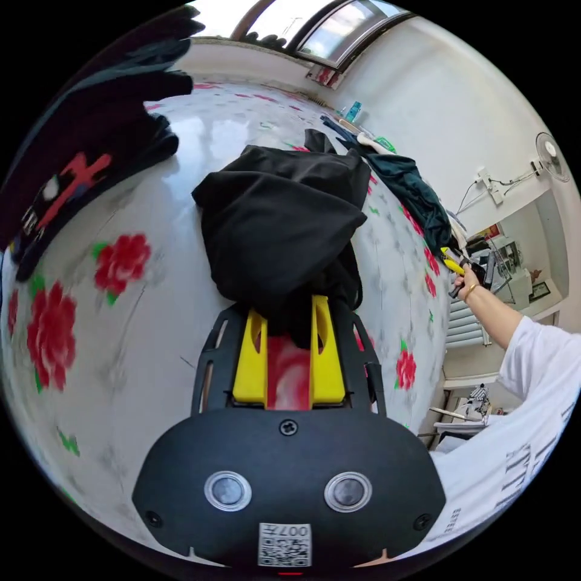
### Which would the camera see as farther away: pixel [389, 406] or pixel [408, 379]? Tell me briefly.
Looks like pixel [408, 379].

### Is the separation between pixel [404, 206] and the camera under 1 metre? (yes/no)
Yes.

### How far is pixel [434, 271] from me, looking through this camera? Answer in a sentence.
I'd say 0.513 metres.

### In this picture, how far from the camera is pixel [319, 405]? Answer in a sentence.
I'd estimate 0.062 metres.

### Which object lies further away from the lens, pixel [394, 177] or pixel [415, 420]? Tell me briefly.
Looks like pixel [394, 177].

